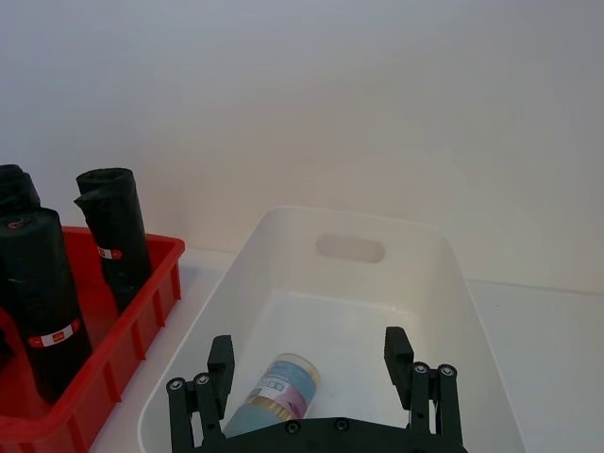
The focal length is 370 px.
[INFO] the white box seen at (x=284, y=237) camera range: 42.4 centimeters
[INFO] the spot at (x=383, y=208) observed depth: 48.5 centimeters
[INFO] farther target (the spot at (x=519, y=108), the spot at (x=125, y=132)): The spot at (x=125, y=132)
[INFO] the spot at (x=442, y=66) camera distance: 40.1 centimeters
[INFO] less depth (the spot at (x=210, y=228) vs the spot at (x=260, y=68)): The spot at (x=260, y=68)
